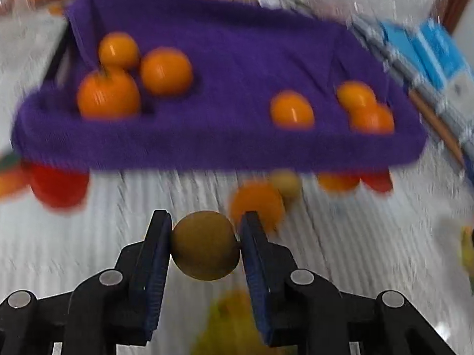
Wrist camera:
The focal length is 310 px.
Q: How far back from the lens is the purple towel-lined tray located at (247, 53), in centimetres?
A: 30.8 cm.
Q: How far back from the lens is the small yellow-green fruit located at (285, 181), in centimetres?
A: 18.8 cm.
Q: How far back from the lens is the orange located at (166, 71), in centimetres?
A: 22.4 cm.
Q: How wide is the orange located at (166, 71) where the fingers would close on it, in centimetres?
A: 4.0 cm.
